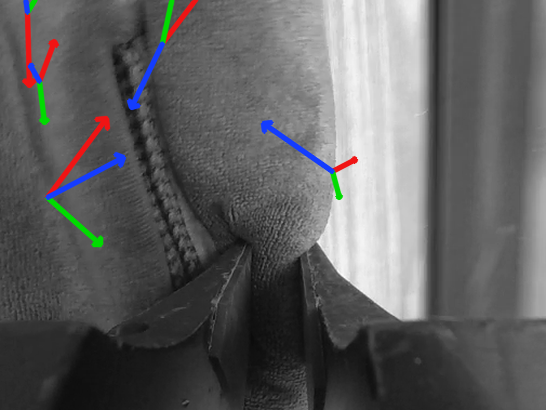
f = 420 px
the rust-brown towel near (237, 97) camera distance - 0.12 metres
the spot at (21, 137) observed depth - 0.10 metres
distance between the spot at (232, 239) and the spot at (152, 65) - 0.05 metres
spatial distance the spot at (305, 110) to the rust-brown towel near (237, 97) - 0.02 metres
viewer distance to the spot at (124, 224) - 0.12 metres
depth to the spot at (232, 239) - 0.13 metres
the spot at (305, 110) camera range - 0.12 metres
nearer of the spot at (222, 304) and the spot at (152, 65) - The spot at (222, 304)
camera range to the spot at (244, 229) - 0.12 metres
